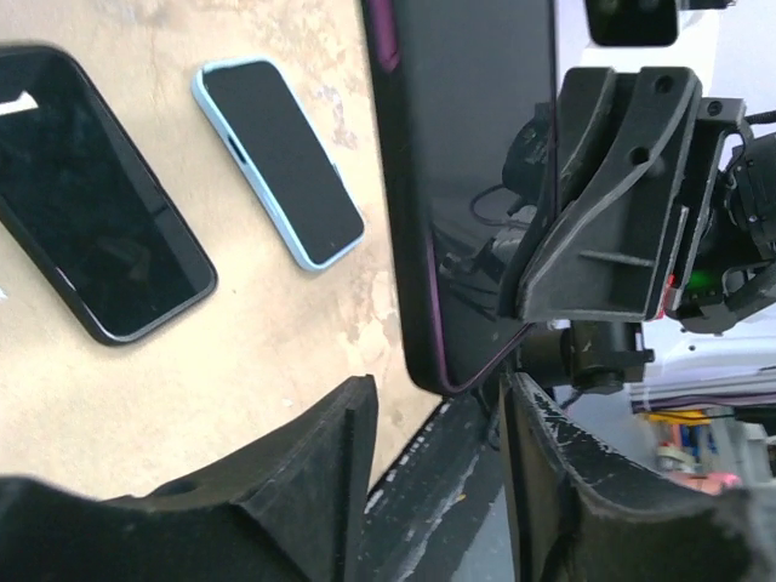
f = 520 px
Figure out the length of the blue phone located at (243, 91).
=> 154 millimeters
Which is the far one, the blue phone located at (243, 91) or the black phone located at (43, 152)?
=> the blue phone
